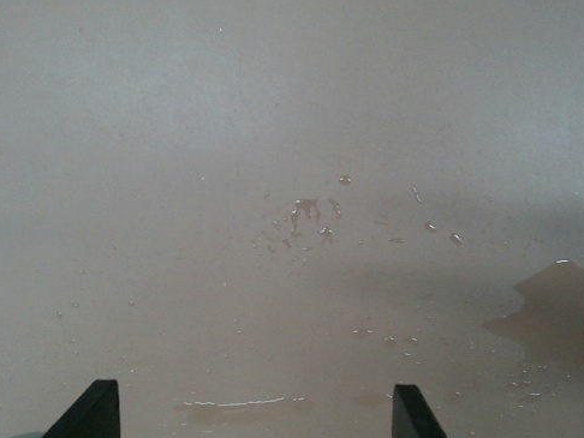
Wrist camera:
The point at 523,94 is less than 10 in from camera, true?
no
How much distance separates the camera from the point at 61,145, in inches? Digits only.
22.9
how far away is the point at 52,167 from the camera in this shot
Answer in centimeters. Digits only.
58.7
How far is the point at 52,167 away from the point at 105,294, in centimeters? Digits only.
17.7
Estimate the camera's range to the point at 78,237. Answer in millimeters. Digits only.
601
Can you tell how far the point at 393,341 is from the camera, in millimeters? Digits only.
601
